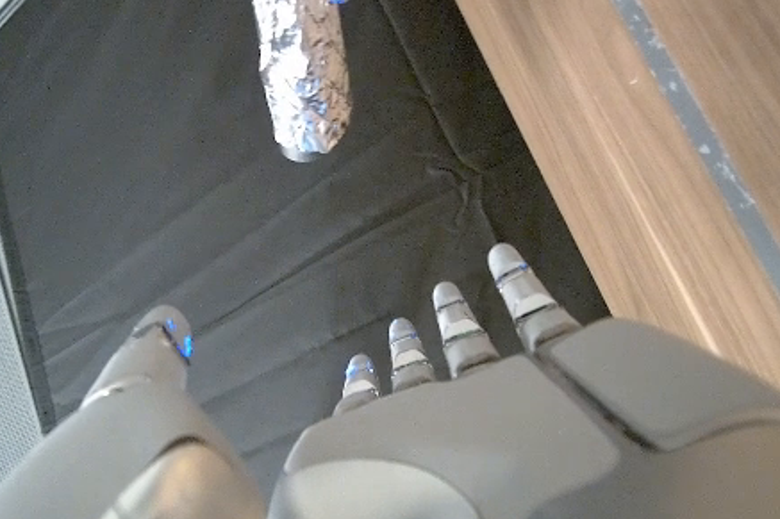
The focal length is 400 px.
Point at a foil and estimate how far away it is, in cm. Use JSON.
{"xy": [290, 27], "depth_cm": 22.5}
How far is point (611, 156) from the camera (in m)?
0.316
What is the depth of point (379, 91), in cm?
54.9
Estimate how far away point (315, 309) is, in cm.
54.9
